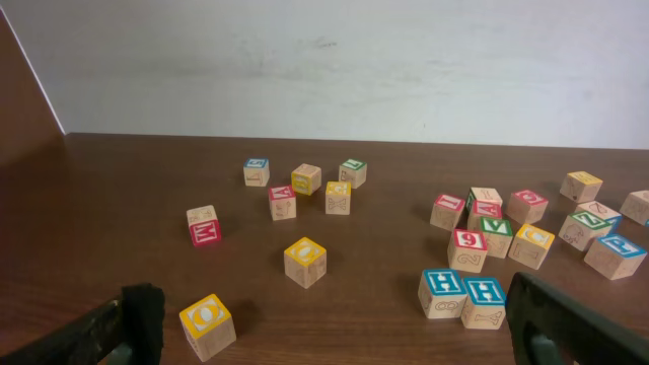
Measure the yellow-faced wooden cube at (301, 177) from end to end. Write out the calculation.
Real size ≈ 4.3 cm
Endpoints: (291, 175), (320, 182)
Size in pixels = √((320 − 291)² + (182 − 175)²) = 30 px
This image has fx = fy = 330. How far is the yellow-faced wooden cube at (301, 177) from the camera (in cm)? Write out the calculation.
Depth = focal length × real size ÷ size in pixels = 330 × 4.3 ÷ 30 = 47.3 cm
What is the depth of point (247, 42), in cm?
55.4
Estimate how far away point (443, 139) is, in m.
0.62
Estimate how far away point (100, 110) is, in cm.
63.7
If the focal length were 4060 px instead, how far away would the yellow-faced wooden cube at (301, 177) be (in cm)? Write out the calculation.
Depth = focal length × real size ÷ size in pixels = 4060 × 4.3 ÷ 30 = 581.9 cm
